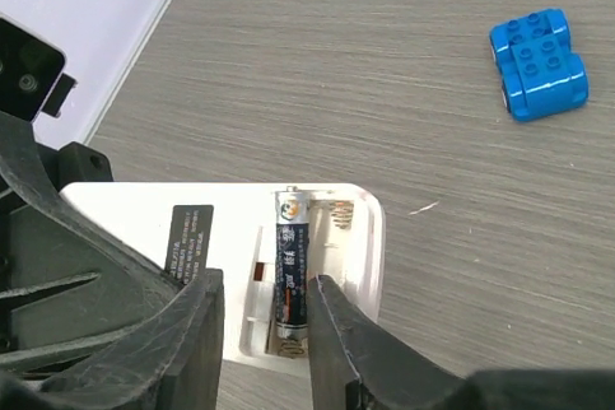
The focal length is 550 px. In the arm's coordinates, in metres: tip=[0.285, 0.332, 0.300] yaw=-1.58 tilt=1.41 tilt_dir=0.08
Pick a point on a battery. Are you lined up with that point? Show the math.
Battery: at (293, 213)
Going straight down, the gripper lands at: (273, 294)
Gap right in the image ≈ 0.009 m
Gap up in the image ≈ 0.020 m
Image right, in the arm's axes = (cos(yaw), sin(yaw)) = (cos(-1.58), sin(-1.58)) = (-0.009, -1.000)
Image up, in the arm's axes = (-sin(yaw), cos(yaw)) = (1.000, -0.009)
Move = gap right × image right + gap up × image up = 0.009 × (-0.009, -1.000) + 0.020 × (1.000, -0.009) = (0.020, -0.009) m
Goal = tip + move = (0.285, 0.332) + (0.020, -0.009) = (0.305, 0.323) m
Distance to move = √(0.020² + (-0.009)²) = 0.022 m
Lined up (within 0.02 m)? 0.022 ≥ 0.02, so no
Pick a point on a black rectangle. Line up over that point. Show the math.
Black rectangle: at (191, 217)
Going straight down, the gripper lands at: (273, 294)
Gap right in the image ≈ -0.028 m
Gap up in the image ≈ 0.030 m
Image right, in the arm's axes = (cos(yaw), sin(yaw)) = (cos(-1.58), sin(-1.58)) = (-0.009, -1.000)
Image up, in the arm's axes = (-sin(yaw), cos(yaw)) = (1.000, -0.009)
Move = gap right × image right + gap up × image up = -0.028 × (-0.009, -1.000) + 0.030 × (1.000, -0.009) = (0.030, 0.028) m
Goal = tip + move = (0.285, 0.332) + (0.030, 0.028) = (0.315, 0.360) m
Distance to move = √(0.030² + 0.028²) = 0.041 m
Lined up to begin with (within 0.02 m)? 0.041 ≥ 0.02, so no
